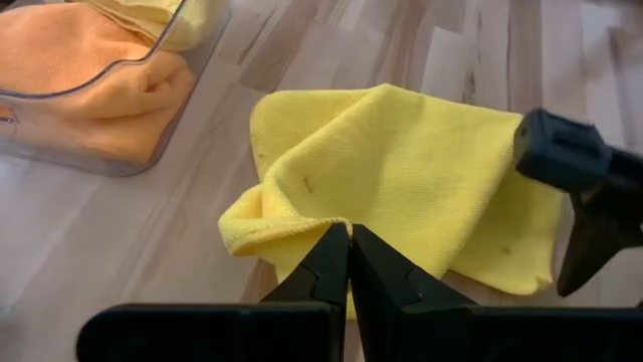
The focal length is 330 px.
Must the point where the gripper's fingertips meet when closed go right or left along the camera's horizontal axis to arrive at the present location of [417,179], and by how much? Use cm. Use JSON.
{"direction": "right", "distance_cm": 6.3}

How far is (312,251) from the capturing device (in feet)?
0.27

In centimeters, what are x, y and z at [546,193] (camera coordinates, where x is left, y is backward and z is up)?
(-18.2, -26.4, -0.8)

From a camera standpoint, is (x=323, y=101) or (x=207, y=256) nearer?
(x=207, y=256)

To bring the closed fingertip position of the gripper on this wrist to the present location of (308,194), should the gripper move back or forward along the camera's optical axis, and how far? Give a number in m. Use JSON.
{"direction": "forward", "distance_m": 0.123}

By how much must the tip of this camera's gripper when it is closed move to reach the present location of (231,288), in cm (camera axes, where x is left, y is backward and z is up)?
(7.4, -11.5, -5.3)

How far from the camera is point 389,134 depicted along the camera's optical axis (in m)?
0.26

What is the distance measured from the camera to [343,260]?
0.08 m

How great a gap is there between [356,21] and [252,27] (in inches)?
4.51

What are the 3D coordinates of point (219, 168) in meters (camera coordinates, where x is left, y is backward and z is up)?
(0.084, -0.263, 0.012)

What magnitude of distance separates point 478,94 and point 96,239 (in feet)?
1.20

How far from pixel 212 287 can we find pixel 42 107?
0.561 feet

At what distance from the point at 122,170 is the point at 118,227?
0.05 m

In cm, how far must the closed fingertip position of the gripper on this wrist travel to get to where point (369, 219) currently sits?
13.9

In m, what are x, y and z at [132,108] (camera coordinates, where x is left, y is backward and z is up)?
(0.138, -0.232, 0.054)

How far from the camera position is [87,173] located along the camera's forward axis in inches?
9.71

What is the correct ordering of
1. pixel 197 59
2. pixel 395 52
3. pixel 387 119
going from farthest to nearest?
pixel 395 52 > pixel 197 59 > pixel 387 119

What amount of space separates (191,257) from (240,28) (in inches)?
9.32

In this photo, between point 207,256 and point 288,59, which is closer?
point 207,256

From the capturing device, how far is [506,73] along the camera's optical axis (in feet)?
1.17

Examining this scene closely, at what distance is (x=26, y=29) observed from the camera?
0.767ft

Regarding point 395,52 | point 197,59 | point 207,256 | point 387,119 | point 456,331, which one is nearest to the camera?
point 456,331

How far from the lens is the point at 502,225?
26.2 centimetres

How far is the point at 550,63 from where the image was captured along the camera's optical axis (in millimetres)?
373

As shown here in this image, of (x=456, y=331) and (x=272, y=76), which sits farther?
(x=272, y=76)

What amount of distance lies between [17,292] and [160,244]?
87 mm

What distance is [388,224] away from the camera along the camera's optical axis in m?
0.24
